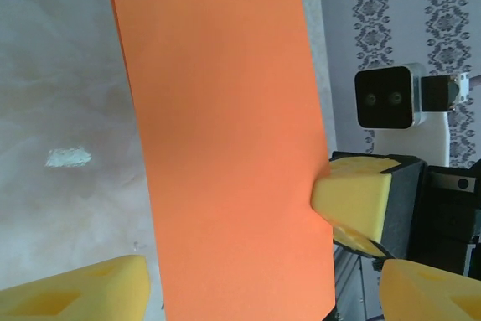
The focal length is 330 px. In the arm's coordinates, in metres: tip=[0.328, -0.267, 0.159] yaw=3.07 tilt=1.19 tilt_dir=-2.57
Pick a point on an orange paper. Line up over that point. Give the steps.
Orange paper: at (211, 20)
Going straight down, the gripper lands at: (164, 261)
Gap right in the picture ≈ 0.006 m
Gap up in the picture ≈ 0.087 m
Picture right, in the arm's axes = (cos(yaw), sin(yaw)) = (cos(3.07), sin(3.07)) = (-0.997, 0.072)
Picture up, in the arm's axes = (-sin(yaw), cos(yaw)) = (-0.072, -0.997)
Move = gap right × picture right + gap up × picture up = 0.006 × (-0.997, 0.072) + 0.087 × (-0.072, -0.997) = (-0.012, -0.086) m
Target = tip + move = (0.328, -0.267) + (-0.012, -0.086) = (0.316, -0.353) m
Length of the move = √((-0.012)² + (-0.086)²) = 0.087 m
Already lined up (within 0.02 m)? 0.087 ≥ 0.02, so no
